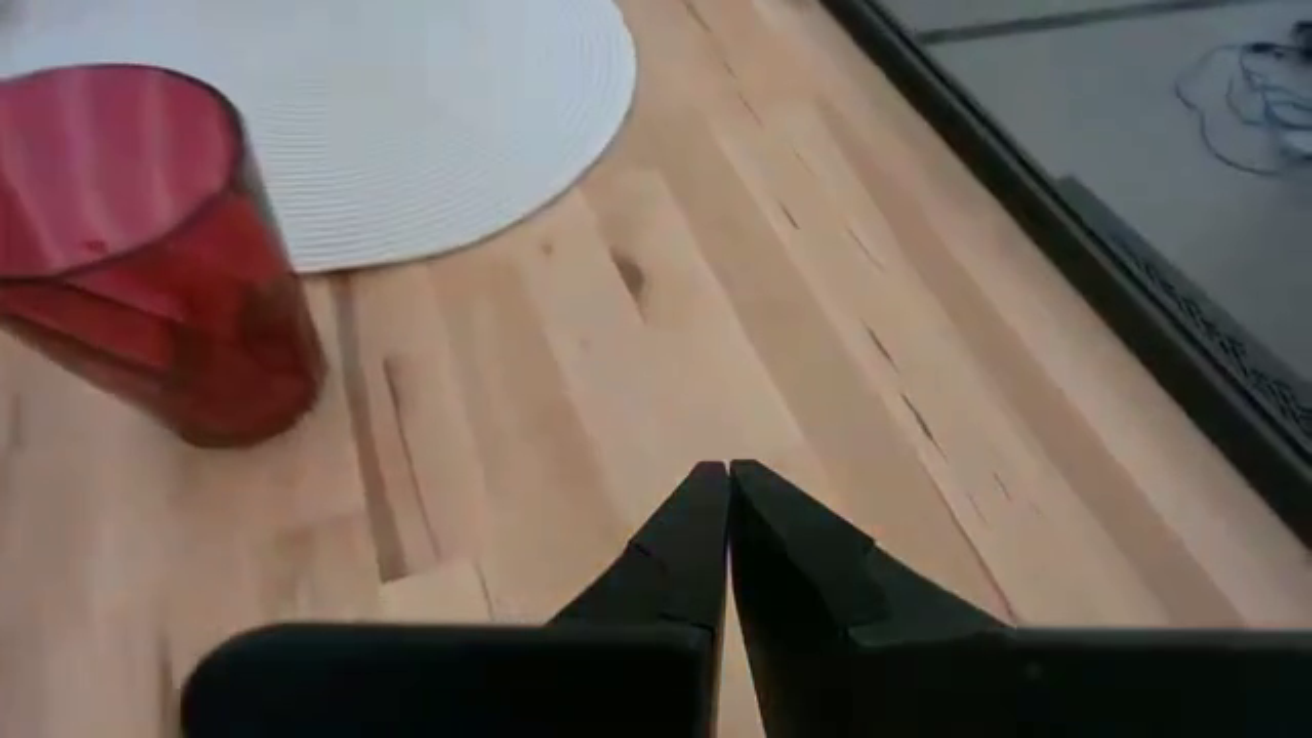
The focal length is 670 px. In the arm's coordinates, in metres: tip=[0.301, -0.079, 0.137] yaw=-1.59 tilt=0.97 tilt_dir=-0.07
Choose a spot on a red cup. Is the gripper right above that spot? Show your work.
Red cup: pixel (152, 296)
Where the gripper would land: (660, 672)
Offset right in the picture ≈ -0.146 m
Offset up in the picture ≈ 0.073 m
Picture right, in the arm's axes = (cos(yaw), sin(yaw)) = (cos(-1.59), sin(-1.59)) = (-0.019, -1.000)
Picture up, in the arm's axes = (-sin(yaw), cos(yaw)) = (1.000, -0.019)
Move = offset right × picture right + offset up × picture up = -0.146 × (-0.019, -1.000) + 0.073 × (1.000, -0.019) = (0.076, 0.145) m
Goal = tip + move = (0.301, -0.079) + (0.076, 0.145) = (0.377, 0.066) m
Length of the move = √(0.076² + 0.145²) = 0.164 m
Lined up (within 0.02 m)? 0.164 ≥ 0.02, so no
